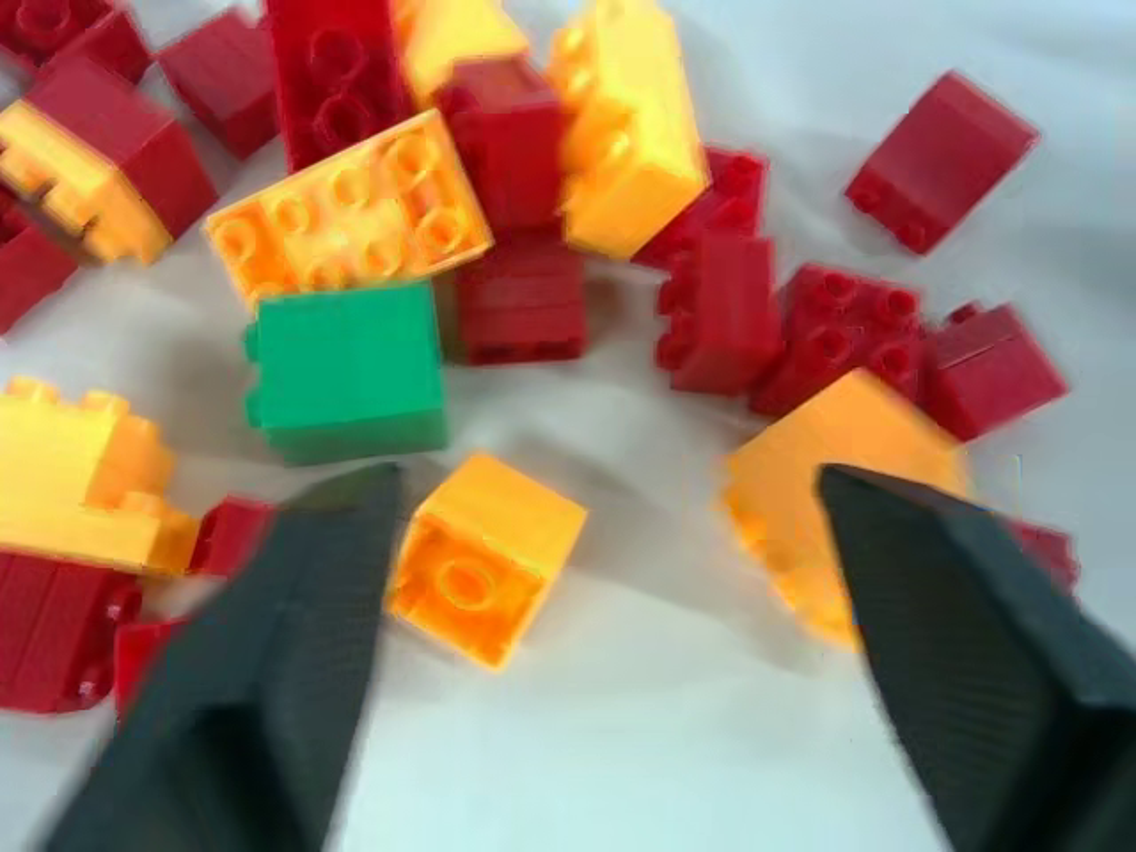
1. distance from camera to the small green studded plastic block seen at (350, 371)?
About 5.4 in.
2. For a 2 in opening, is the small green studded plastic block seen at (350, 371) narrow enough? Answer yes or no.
Yes.
